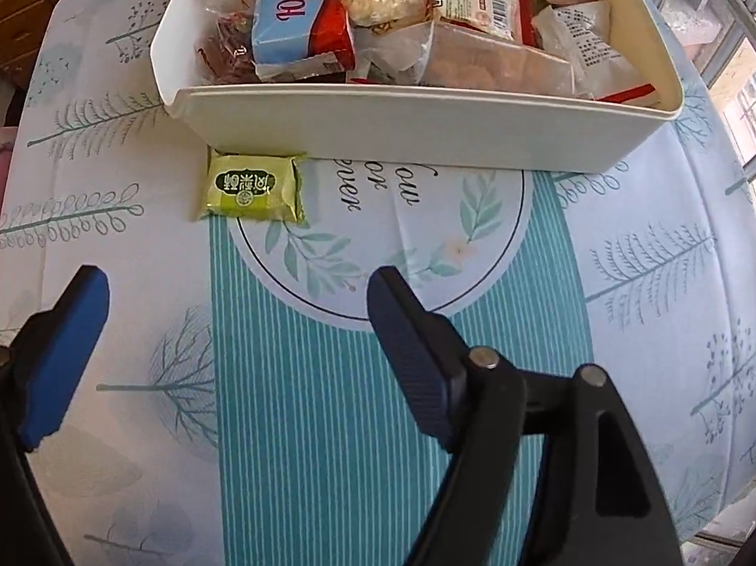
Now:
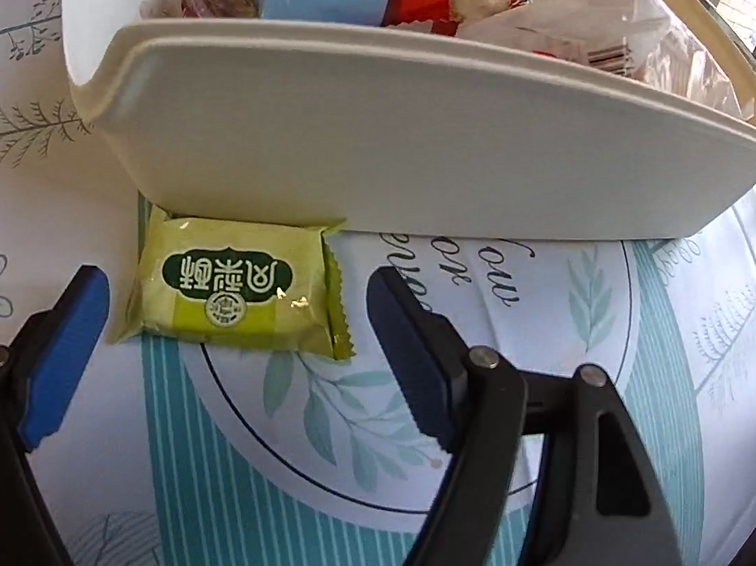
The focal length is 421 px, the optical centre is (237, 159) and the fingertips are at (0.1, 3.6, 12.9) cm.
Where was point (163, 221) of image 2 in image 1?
[217, 158]
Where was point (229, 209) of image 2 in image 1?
[249, 149]
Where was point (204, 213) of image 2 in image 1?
[237, 152]
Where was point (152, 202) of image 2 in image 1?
[213, 148]
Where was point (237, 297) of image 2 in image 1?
[250, 192]
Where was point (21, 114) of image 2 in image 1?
[135, 101]
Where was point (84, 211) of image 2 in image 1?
[179, 155]
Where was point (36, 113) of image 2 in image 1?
[145, 99]
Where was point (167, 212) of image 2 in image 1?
[219, 153]
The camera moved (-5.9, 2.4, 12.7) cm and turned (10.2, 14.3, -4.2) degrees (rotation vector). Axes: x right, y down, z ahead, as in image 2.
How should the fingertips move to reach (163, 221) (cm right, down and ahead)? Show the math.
Same point in image 1: (217, 158)
Lens distortion: small
Corrected for the turn = (217, 158) rotated by (-10.2, -14.3, 4.2) degrees = (104, 230)
Shift in x = 104 - 163 = -59 px
Pixels from centre = 104 - 237 = -133 px
Depth = (focal length * move right - pixels from centre * move ahead) / shift = (421 * (-5.9) - (-133) * 12.7) / (-59) = (-2483.9 - (-1689.1)) / (-59) = -794.8 / (-59) = 13.5 cm
Right of the camera = (x - centre x) * depth / focal length = (163 - 237) * 13.5 / 421 = -2.4 cm
Down from the camera = (y - centre y) * depth / focal length = (221 - 159) * 13.5 / 421 = 2.0 cm
From the fingertips = (right, down, depth) - fingertips = (-2.4, 2.0, 13.5) - (0.1, 3.6, 12.9) = (-2.5, -1.6, 0.6) cm
Between the fingers? maybe
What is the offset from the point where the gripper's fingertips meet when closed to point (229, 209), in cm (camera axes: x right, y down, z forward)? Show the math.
Same point in image 1: (249, 149)
Lens distortion: small
Corrected for the turn = (249, 149) rotated by (-10.2, -14.3, 4.2) degrees = (140, 222)
Shift in x = 140 - 229 = -89 px
Pixels from centre = 140 - 237 = -97 px
Depth = (focal length * move right - pixels from centre * move ahead) / shift = (421 * (-5.9) - (-97) * 12.7) / (-89) = (-2483.9 - (-1231.9)) / (-89) = -1252 / (-89) = 14.1 cm
Right of the camera = (x - centre x) * depth / focal length = (229 - 237) * 14.1 / 421 = -0.3 cm
Down from the camera = (y - centre y) * depth / focal length = (209 - 159) * 14.1 / 421 = 1.7 cm
From the fingertips = (right, down, depth) - fingertips = (-0.3, 1.7, 14.1) - (0.1, 3.6, 12.9) = (-0.4, -1.9, 1.2) cm
Between the fingers? no
